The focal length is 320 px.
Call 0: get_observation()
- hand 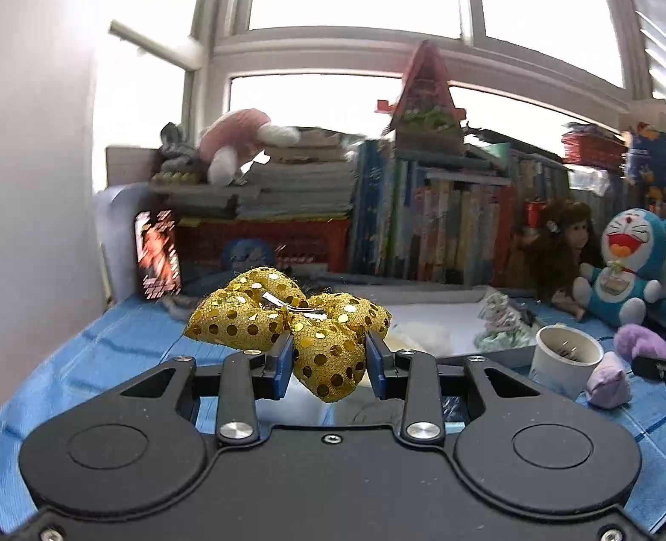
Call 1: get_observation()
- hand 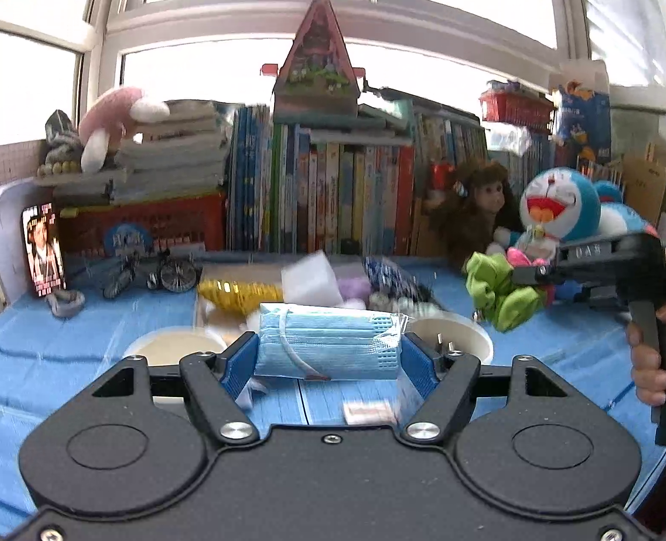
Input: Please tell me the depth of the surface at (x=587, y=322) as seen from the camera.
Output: Depth: 39.5 centimetres.
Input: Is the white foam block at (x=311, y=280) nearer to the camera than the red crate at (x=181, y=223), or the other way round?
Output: Should be the white foam block.
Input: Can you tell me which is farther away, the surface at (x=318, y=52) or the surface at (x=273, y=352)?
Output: The farther one is the surface at (x=318, y=52).
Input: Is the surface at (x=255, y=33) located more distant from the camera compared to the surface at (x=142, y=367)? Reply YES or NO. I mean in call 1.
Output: YES
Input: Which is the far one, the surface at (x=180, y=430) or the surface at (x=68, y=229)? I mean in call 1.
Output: Looks like the surface at (x=68, y=229).
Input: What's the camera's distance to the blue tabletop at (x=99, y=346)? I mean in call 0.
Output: The blue tabletop at (x=99, y=346) sits about 33.3 centimetres away.
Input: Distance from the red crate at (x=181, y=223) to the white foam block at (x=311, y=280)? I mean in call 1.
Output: approx 29.2 centimetres
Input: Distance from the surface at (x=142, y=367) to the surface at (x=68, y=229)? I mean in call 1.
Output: Roughly 57.7 centimetres.
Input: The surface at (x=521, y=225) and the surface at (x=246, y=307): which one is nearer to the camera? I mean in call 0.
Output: Closer: the surface at (x=246, y=307)
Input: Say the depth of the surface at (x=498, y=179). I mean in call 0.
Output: Roughly 60.3 centimetres.
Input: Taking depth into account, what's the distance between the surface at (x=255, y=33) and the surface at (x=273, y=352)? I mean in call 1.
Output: I get 76.1 centimetres.
